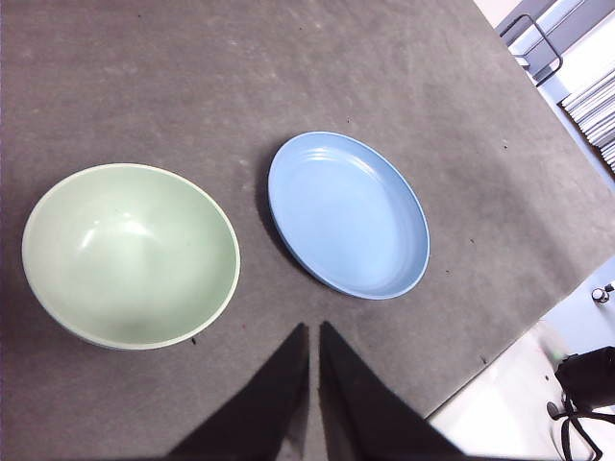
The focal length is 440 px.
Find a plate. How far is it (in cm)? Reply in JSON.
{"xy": [349, 216], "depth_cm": 48.0}
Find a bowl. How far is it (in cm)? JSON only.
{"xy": [131, 250], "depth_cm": 34.1}
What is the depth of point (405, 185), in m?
0.519
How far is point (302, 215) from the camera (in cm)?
44.4
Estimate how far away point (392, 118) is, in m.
0.626
